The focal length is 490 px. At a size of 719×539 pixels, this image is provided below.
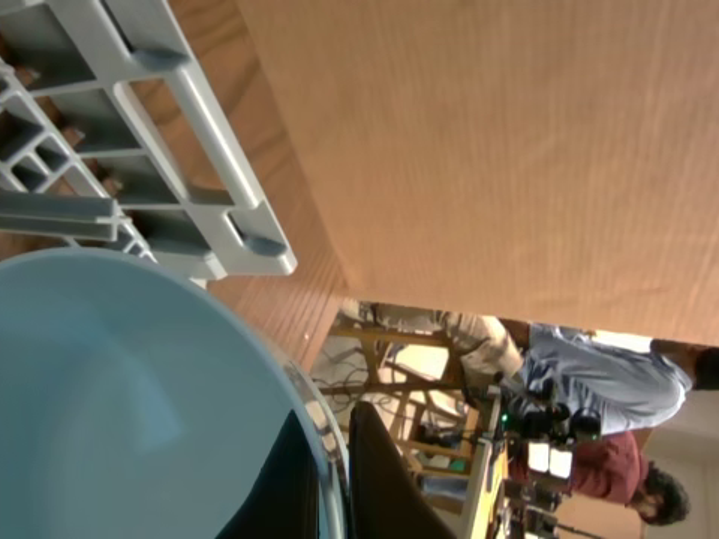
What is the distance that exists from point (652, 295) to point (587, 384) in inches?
52.32

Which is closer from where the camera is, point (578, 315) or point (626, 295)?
point (626, 295)

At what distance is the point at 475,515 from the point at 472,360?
44.9 cm

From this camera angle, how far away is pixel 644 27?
25.5 centimetres

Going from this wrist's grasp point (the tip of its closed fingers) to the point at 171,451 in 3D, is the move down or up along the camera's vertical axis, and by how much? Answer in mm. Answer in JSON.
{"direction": "down", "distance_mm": 18}

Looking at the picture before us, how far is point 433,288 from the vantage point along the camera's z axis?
19.22 inches

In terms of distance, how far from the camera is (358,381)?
225.3 cm

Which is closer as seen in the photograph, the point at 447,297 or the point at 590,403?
the point at 447,297

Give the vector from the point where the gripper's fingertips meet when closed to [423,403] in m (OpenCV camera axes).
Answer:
(0.386, 0.776, 2.873)

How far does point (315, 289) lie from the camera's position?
18.58 inches

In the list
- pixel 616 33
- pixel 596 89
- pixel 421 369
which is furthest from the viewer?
pixel 421 369

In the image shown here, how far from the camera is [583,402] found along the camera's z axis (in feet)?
5.084

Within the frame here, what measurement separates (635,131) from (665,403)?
5.322 feet

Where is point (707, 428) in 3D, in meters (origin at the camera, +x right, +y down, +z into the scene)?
(2.394, 1.100, 3.461)

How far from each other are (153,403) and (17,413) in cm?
3.5

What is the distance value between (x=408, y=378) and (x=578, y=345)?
749mm

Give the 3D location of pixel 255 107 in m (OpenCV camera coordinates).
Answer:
(-0.077, -0.120, 0.354)

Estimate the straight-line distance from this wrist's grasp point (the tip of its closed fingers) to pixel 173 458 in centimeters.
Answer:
6.8

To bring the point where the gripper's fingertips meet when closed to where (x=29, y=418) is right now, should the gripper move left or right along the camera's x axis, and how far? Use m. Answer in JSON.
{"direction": "left", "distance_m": 0.084}

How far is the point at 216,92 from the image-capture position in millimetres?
315

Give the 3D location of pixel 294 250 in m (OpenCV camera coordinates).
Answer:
(-0.058, -0.016, 0.428)

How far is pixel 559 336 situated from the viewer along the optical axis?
5.468 ft

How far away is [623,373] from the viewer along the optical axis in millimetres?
1608

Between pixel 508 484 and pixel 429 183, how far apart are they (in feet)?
5.481

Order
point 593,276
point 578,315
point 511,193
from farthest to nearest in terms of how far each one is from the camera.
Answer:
1. point 578,315
2. point 593,276
3. point 511,193

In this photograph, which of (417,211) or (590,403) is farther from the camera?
(590,403)

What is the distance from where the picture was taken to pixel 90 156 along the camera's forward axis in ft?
0.697
